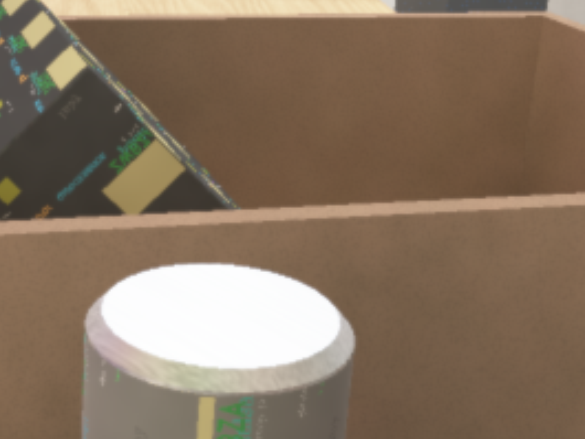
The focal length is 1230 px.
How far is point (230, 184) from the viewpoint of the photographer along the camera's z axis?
2.254 feet

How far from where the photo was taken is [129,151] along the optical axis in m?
0.411

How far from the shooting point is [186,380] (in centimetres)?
27.5

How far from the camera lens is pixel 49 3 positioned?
4.118 feet

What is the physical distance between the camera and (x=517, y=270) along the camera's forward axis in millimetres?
410

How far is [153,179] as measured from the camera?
1.370ft

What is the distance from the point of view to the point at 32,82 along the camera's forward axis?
422mm

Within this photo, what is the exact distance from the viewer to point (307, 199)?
70.8 cm

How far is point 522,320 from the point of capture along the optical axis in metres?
0.418
